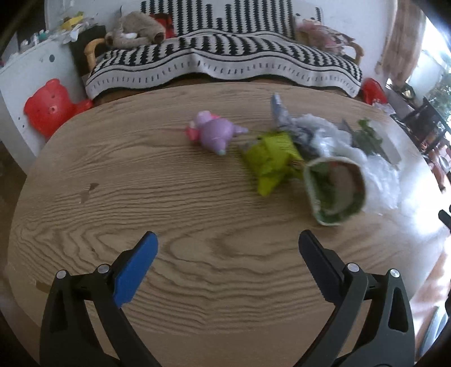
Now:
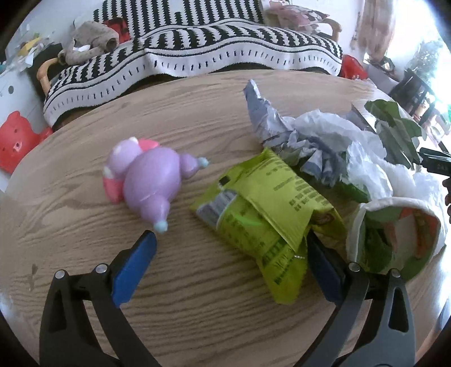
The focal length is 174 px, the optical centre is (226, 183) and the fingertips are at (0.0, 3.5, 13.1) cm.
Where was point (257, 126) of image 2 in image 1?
[275, 120]
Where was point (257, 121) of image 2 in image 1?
[275, 117]
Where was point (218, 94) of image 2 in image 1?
[252, 98]
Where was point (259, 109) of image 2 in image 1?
[277, 110]
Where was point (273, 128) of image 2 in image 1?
[284, 121]
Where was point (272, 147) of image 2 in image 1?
[282, 131]
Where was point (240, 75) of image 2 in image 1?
[268, 87]
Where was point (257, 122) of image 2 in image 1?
[275, 117]
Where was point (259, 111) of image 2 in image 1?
[277, 111]
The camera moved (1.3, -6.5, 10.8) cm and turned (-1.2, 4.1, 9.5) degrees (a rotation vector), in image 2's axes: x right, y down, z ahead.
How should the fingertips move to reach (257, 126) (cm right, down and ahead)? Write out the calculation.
Match in image 1: (275, 120)
Lens distortion: too large to triangulate
Depth by eye ≈ 14.9 cm
Right of the camera ≈ 2.8 cm
Down from the camera ≈ -5.1 cm
Offset = (right, down, depth) − fingertips = (2.8, -5.1, 14.9) − (0.0, 3.5, 13.1) = (2.8, -8.6, 1.8) cm
Between the fingers? no
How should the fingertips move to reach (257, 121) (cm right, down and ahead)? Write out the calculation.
Match in image 1: (275, 117)
Lens distortion: too large to triangulate
Depth by eye ≈ 14.9 cm
Right of the camera ≈ 2.8 cm
Down from the camera ≈ -5.6 cm
Offset = (right, down, depth) − fingertips = (2.8, -5.6, 14.9) − (0.0, 3.5, 13.1) = (2.8, -9.1, 1.8) cm
Between the fingers? no
